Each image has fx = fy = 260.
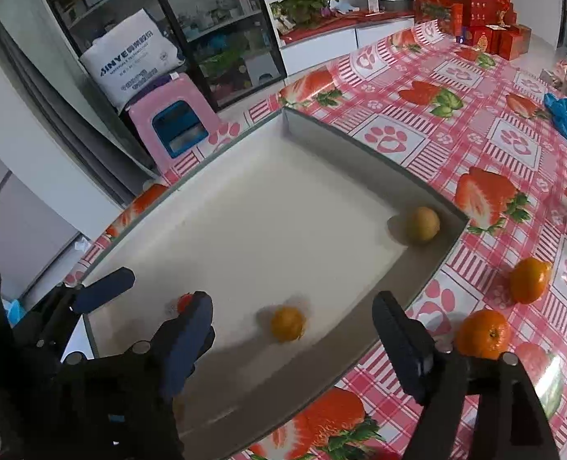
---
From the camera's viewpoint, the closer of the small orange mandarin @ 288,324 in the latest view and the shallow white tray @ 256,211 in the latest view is the small orange mandarin.
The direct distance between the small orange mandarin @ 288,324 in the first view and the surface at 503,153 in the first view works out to 28.4 centimetres.
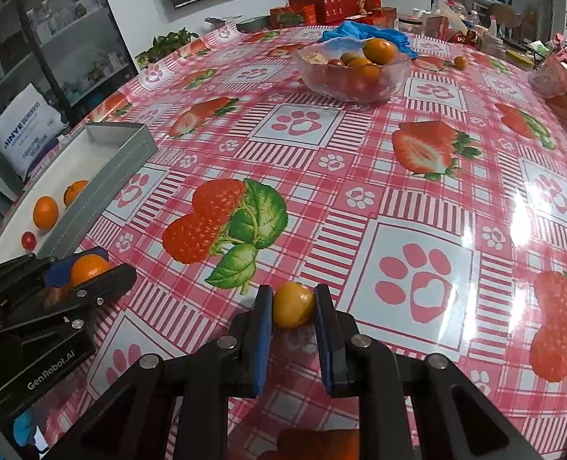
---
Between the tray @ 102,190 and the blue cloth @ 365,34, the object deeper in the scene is the blue cloth.
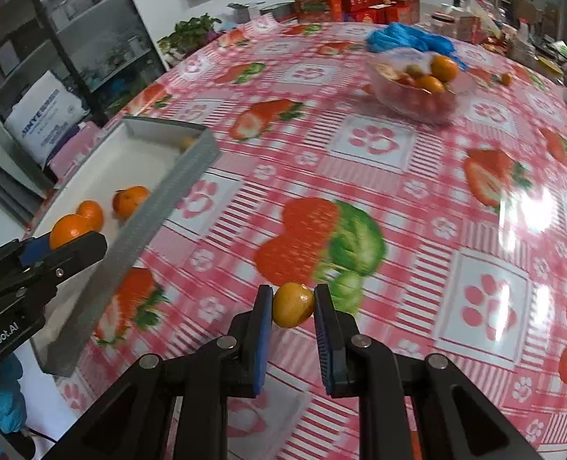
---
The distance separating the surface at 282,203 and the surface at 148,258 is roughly 12.7 centimetres.
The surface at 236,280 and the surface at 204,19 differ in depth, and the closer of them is the surface at 236,280.
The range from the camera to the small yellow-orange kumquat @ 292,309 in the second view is 10.6 centimetres.
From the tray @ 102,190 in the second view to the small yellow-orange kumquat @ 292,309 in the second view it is 21.4 centimetres.
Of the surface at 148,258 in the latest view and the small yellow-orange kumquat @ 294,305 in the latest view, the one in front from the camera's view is the small yellow-orange kumquat @ 294,305 in the latest view.
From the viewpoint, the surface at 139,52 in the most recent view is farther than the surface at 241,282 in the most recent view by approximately 83.8 centimetres.
